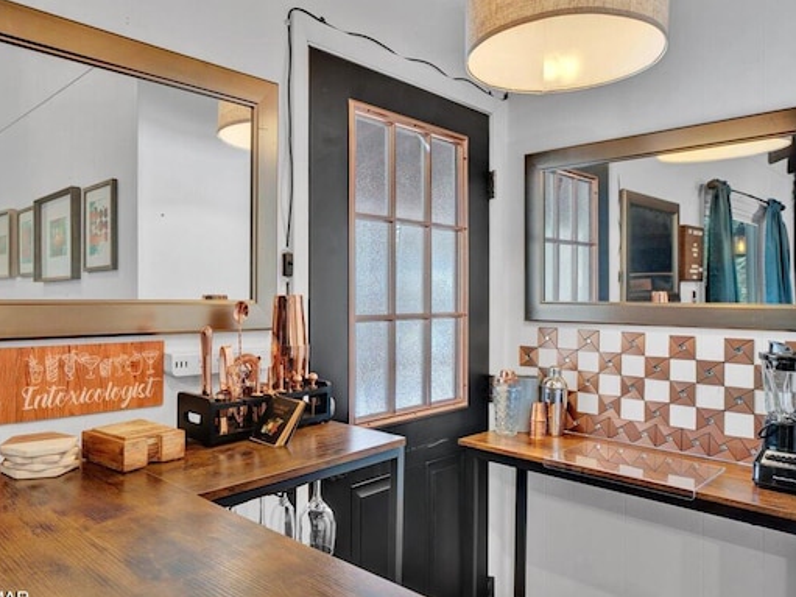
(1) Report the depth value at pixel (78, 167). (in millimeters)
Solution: approx. 1810 mm
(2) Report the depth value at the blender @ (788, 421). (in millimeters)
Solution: approx. 2069 mm
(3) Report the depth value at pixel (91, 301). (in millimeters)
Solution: approx. 1809 mm
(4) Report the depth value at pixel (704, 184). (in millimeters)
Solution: approx. 2463 mm
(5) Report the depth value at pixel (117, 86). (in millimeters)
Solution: approx. 1869 mm
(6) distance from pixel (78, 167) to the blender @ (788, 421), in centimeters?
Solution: approx. 201.5 cm
